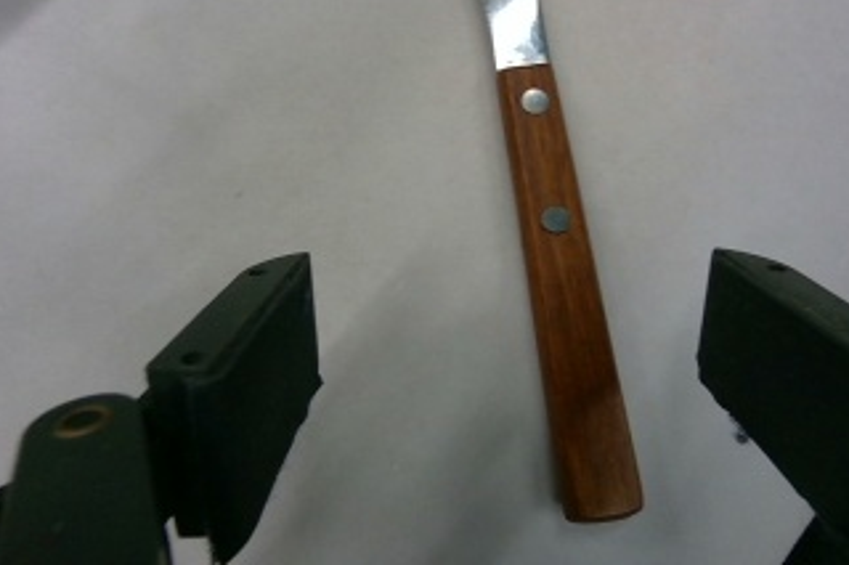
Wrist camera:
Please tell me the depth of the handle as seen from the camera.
4.7 inches

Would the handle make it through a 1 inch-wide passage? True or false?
true

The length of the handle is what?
3.8 inches

